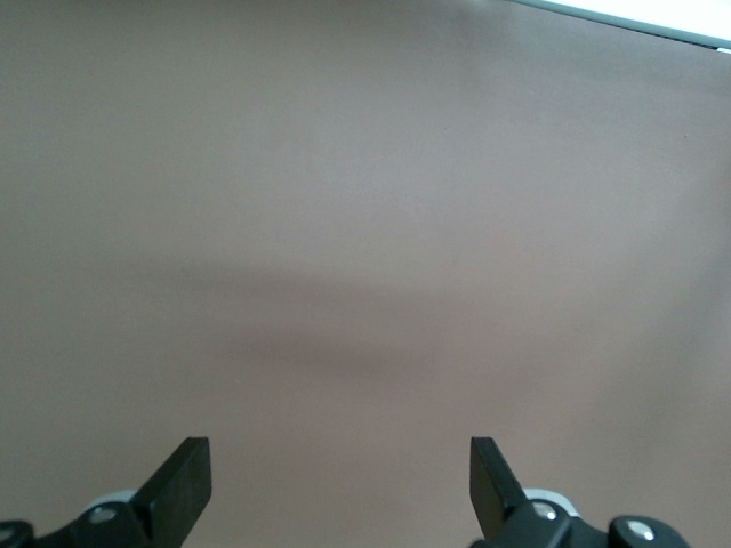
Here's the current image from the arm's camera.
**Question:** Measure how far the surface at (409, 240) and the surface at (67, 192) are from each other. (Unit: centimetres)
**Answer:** I'd say 38.8 centimetres.

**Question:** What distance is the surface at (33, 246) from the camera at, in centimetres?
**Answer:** That's 49.4 centimetres.

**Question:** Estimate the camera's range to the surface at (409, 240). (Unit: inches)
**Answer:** Maybe 20.6 inches.

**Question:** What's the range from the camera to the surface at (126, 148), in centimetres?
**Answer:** The camera is 48.6 centimetres from the surface at (126, 148).

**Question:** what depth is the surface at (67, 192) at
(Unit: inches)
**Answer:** Its depth is about 19.2 inches.

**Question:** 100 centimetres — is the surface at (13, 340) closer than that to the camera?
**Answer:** yes

